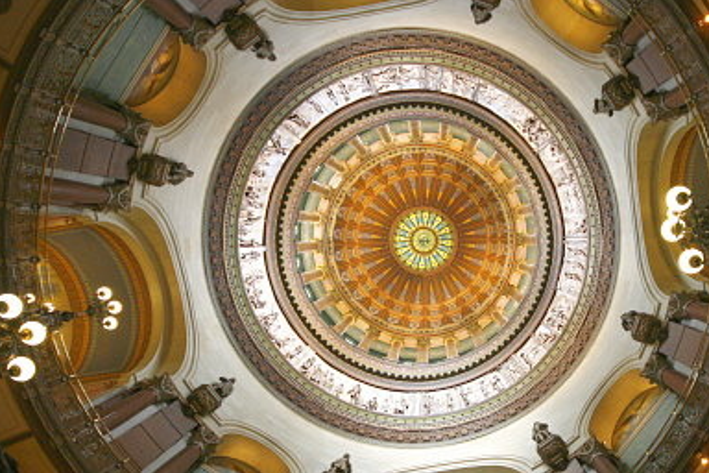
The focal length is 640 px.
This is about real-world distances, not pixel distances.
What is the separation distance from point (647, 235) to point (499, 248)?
6.83m

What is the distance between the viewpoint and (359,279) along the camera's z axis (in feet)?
72.6

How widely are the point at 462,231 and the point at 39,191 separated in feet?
45.0

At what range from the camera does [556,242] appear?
1799 cm

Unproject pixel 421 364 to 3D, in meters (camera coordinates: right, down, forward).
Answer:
(2.13, 4.03, 19.65)

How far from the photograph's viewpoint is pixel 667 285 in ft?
46.9

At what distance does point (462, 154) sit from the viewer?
809 inches

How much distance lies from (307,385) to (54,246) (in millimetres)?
7091

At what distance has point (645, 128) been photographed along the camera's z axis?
13.6m

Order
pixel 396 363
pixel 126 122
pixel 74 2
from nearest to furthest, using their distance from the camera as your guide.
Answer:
pixel 74 2
pixel 126 122
pixel 396 363

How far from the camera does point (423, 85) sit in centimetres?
1757

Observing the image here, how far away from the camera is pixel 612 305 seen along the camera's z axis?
621 inches

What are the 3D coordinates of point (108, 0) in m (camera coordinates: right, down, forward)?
(-4.08, -3.92, 11.59)

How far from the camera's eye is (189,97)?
15.7 meters

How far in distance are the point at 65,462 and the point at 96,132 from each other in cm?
632

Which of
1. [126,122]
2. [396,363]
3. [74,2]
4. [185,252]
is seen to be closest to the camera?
[74,2]

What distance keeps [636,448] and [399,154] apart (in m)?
11.6

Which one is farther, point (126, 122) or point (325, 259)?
point (325, 259)

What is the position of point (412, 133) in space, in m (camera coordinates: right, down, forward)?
(1.88, -3.22, 20.35)

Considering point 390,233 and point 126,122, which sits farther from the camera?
point 390,233

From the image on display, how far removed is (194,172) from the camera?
16.4 metres

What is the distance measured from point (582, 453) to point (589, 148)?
7532 millimetres

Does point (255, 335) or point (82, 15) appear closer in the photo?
point (82, 15)
